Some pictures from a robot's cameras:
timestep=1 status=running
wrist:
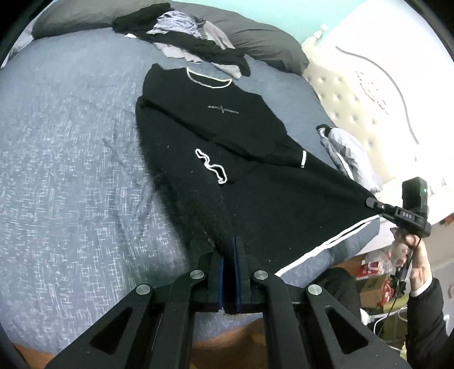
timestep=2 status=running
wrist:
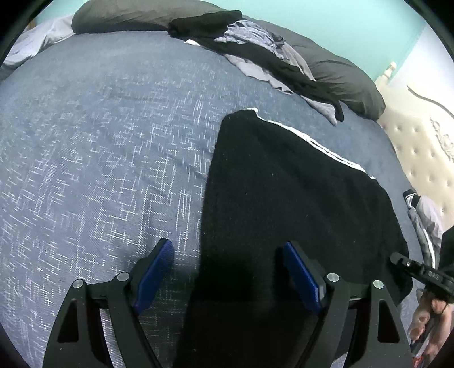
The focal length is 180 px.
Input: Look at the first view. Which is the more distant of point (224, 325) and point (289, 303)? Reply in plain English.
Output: Of point (224, 325) and point (289, 303), the camera is farther from point (224, 325).
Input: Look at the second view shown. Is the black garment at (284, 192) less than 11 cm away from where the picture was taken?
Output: No.
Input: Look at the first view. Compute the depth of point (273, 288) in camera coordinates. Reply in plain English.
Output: Along the camera's viewing axis, point (273, 288) is 6.6 cm out.
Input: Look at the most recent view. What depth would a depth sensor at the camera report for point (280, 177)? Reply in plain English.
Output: From where the picture was taken, point (280, 177) is about 17.6 cm away.
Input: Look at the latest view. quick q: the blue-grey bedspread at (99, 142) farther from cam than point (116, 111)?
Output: No.
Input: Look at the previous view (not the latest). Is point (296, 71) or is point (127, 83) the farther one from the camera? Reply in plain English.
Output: In terms of distance to the camera, between point (296, 71) and point (127, 83) the larger belongs to point (296, 71).
